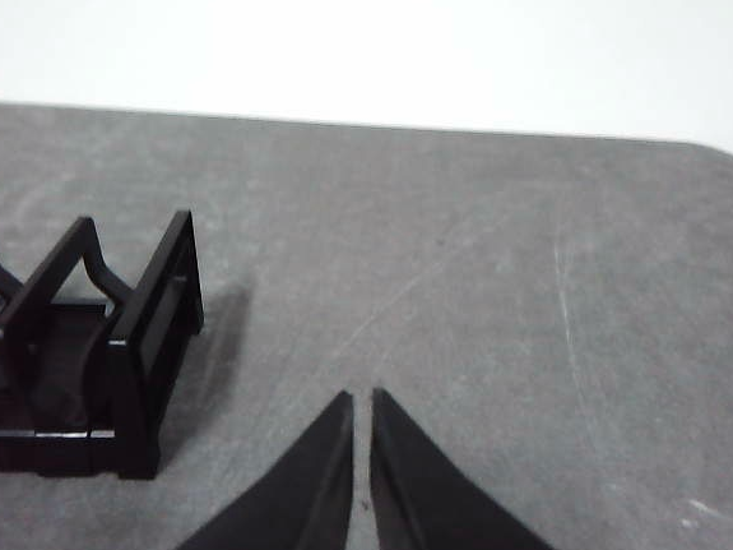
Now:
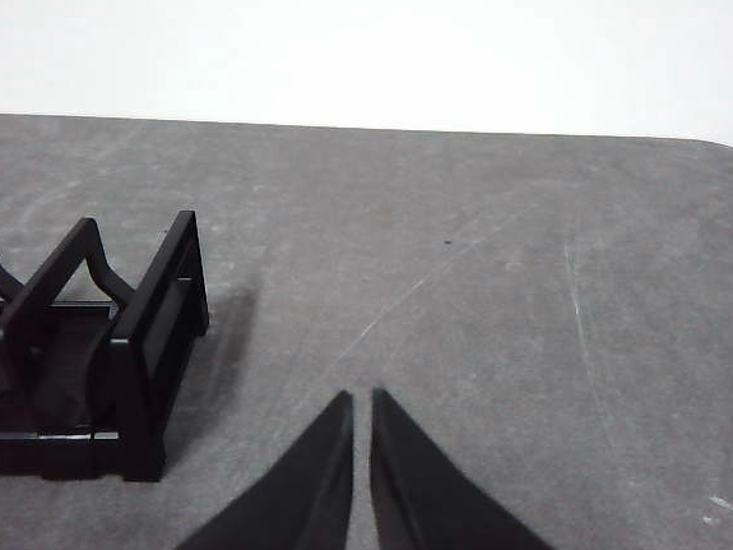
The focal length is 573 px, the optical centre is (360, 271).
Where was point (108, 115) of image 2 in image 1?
[103, 106]
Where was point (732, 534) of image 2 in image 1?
[709, 536]
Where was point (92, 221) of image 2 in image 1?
[90, 220]
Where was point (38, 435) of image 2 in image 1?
[36, 433]
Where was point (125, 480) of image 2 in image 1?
[120, 478]
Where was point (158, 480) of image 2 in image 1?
[153, 478]
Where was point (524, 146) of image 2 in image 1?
[518, 145]
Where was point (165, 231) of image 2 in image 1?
[161, 229]
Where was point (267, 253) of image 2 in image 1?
[261, 251]
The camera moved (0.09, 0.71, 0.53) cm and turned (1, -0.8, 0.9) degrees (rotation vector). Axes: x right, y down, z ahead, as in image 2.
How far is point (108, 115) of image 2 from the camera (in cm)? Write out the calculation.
Same point in image 1: (103, 106)
Lens distortion: small
With the camera's turn undone = (103, 106) rotated by (-1, 0.8, -0.9) degrees = (111, 122)
Shift in y = 122 - 115 = 7 px, too small to triangulate
Depth by eye ≈ 69.6 cm
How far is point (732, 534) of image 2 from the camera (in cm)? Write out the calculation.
Same point in image 1: (709, 536)
Lens distortion: small
With the camera's turn undone = (709, 536) rotated by (-1, 0.8, -0.9) degrees = (727, 545)
Shift in y = 545 - 534 = 11 px
Pixels from centre = 545 - 271 = 274 px
Depth = (focal length · move down - pixels from centre · move ahead) / shift = (573 · 0.71 - 274 · 0.53) / 11 = (406.83 - 145.22) / 11 = 261.61 / 11 = 23.8 cm
